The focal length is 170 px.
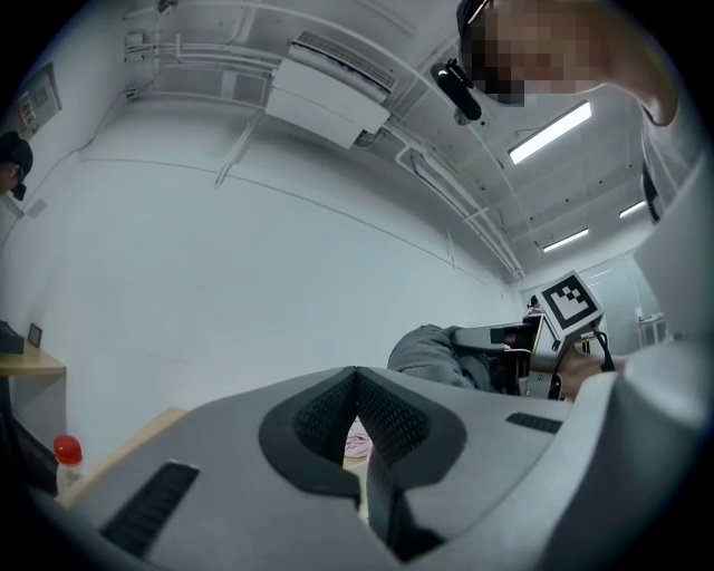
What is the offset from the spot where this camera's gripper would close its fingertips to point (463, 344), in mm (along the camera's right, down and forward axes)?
(142, 31, 95)

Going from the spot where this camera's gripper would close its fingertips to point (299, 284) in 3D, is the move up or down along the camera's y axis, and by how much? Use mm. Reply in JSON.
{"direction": "up", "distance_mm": 48}

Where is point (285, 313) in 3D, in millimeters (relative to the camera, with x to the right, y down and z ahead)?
(-393, 166, 886)

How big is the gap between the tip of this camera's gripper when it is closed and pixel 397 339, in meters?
1.246

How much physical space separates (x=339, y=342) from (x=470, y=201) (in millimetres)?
2314

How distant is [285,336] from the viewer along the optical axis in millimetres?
850

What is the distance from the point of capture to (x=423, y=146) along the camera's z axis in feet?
4.634

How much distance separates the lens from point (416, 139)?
139.6 cm

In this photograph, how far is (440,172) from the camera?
1.516 m

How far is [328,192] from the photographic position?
1369 millimetres

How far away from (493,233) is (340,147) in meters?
2.816

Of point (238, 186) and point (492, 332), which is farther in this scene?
point (238, 186)

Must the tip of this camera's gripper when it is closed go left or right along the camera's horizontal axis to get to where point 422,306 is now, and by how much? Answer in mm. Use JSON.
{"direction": "right", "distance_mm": 623}

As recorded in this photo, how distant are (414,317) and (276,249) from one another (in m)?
1.219

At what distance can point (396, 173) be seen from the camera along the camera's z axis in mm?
2098

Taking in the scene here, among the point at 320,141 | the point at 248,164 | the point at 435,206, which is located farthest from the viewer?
the point at 435,206

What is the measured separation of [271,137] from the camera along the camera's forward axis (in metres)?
1.229

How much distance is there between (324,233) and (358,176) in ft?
3.274

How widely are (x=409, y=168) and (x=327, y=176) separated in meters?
0.868

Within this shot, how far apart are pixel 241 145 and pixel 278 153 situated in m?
0.333

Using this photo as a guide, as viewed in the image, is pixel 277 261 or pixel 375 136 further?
pixel 375 136

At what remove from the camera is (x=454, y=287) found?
2.016 metres

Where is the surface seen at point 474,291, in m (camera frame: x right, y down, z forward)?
(1.913, 0.122, 2.390)

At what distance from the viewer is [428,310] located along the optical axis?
5.165 ft

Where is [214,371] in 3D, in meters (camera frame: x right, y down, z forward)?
(-0.676, 0.422, 0.612)

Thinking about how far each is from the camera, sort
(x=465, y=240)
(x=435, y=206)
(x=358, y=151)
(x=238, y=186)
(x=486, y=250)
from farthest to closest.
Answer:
(x=486, y=250)
(x=465, y=240)
(x=435, y=206)
(x=358, y=151)
(x=238, y=186)

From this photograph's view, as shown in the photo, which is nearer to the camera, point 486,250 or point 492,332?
point 492,332
